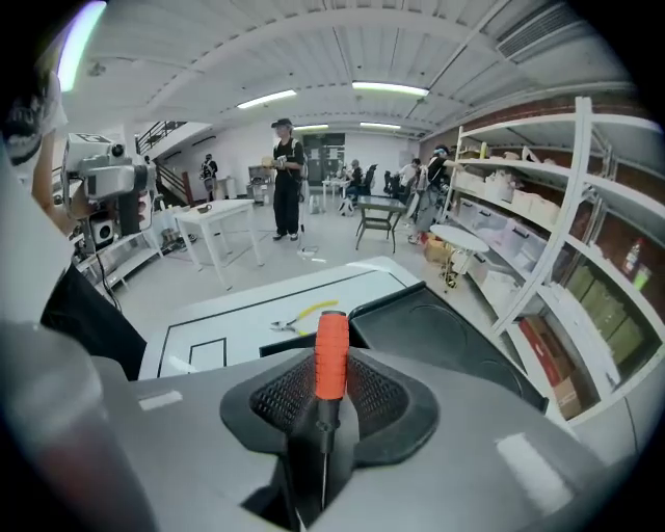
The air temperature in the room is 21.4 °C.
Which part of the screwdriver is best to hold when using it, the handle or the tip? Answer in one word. Handle
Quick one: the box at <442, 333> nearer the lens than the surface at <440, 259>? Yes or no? yes
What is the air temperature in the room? 21.4 °C
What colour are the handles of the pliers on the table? The handles of the pliers are yellow.
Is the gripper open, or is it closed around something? The gripper is closed around a screwdriver.
